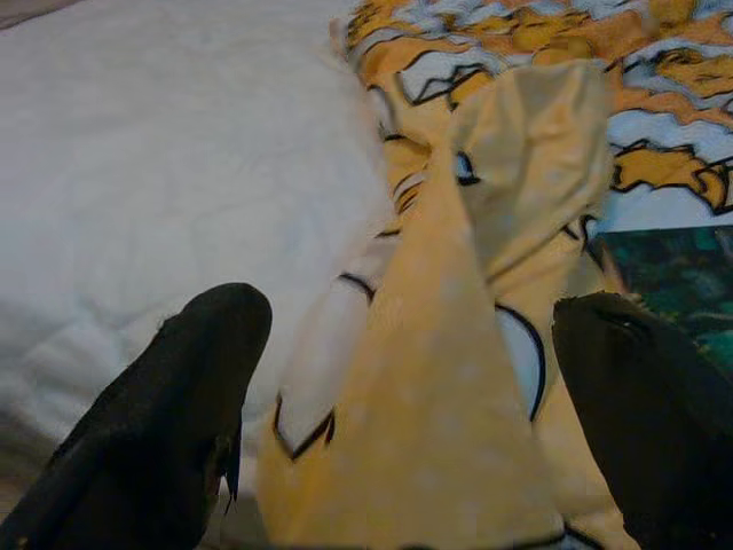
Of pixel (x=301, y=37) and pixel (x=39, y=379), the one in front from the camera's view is pixel (x=39, y=379).
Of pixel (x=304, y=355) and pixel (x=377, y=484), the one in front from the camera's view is pixel (x=377, y=484).
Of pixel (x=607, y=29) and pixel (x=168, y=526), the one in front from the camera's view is pixel (x=168, y=526).
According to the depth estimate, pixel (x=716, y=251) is 333 mm from the camera.
